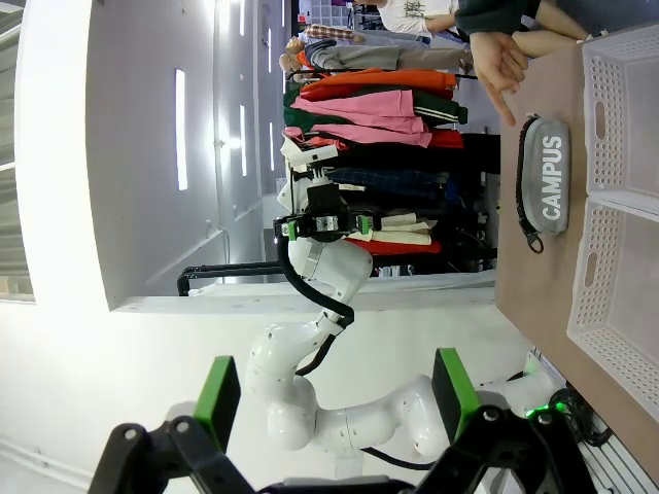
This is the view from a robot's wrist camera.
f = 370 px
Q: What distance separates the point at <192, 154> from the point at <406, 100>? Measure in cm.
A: roughly 232.9 cm
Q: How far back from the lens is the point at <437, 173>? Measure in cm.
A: roughly 179.7 cm
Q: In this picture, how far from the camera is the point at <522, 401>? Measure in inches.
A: roughly 30.5 in
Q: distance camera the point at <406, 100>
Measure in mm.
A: roughly 1601 mm
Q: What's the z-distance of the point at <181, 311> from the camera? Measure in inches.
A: roughly 73.4 in
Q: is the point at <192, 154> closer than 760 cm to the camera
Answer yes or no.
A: yes
